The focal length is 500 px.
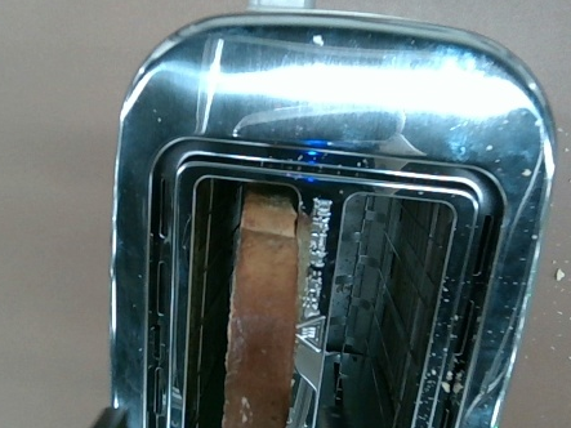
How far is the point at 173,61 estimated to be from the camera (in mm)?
160

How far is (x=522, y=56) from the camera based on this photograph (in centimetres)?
32.4

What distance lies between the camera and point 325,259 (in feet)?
0.560

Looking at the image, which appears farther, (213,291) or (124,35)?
(124,35)

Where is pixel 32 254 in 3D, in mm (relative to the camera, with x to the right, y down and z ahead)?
(-196, 31, 374)

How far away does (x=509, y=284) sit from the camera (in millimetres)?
169

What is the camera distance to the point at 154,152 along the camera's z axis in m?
0.165

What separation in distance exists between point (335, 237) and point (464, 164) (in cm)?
4.7

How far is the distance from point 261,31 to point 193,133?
38 mm

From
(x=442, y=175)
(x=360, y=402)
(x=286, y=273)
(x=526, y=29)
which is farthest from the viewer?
(x=526, y=29)

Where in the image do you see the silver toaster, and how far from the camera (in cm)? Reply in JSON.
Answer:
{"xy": [328, 67], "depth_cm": 15.7}

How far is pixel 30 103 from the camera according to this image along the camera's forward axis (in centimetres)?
34.8

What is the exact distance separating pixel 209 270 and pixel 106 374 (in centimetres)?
26.4

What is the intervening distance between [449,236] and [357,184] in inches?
1.42

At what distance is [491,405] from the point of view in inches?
7.09

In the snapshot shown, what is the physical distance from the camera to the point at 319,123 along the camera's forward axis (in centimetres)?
15.9

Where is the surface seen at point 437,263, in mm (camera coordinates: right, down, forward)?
(53, 17, 176)

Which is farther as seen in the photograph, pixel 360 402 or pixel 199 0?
pixel 199 0
